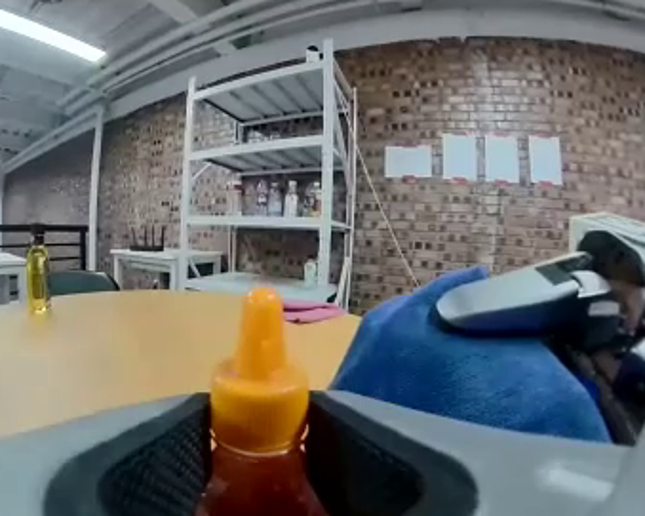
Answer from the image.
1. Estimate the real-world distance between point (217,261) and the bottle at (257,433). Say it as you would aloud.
Eight feet
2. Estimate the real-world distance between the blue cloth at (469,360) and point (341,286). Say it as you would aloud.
Six feet
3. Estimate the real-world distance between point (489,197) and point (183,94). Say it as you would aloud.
Nine feet
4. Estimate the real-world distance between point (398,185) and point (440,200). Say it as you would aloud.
One foot
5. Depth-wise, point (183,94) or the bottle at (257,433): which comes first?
The bottle at (257,433)
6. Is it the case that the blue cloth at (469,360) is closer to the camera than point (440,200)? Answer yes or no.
Yes
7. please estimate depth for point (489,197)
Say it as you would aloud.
Six feet
